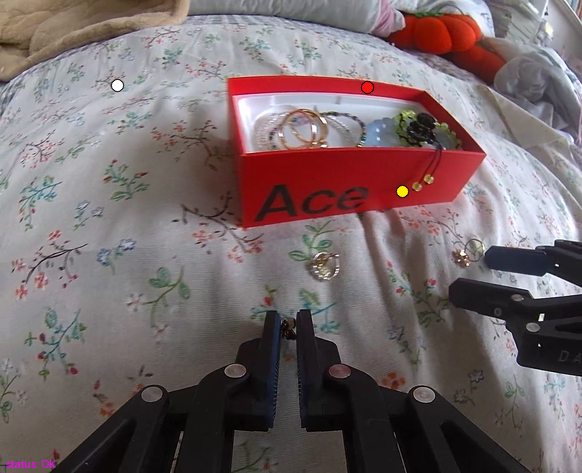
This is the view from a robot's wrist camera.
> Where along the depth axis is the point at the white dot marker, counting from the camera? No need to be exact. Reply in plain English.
It's 280 mm away.
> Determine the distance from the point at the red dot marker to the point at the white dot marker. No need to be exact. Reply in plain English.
Just about 352 mm.
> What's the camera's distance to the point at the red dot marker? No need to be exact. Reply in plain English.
Its depth is about 189 mm.
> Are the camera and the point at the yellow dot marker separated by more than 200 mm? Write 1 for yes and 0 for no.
0
